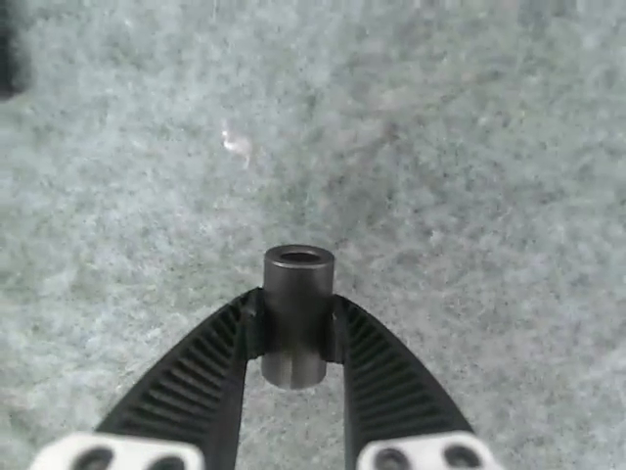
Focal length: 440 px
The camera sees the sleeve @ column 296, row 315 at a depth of 12 centimetres.
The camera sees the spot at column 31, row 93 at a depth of 14 centimetres.
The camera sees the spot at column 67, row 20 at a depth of 13 centimetres.
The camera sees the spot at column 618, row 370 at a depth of 15 centimetres.
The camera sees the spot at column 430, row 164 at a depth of 14 centimetres.
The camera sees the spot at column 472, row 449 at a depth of 7 centimetres.
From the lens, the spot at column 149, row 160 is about 14 centimetres away.
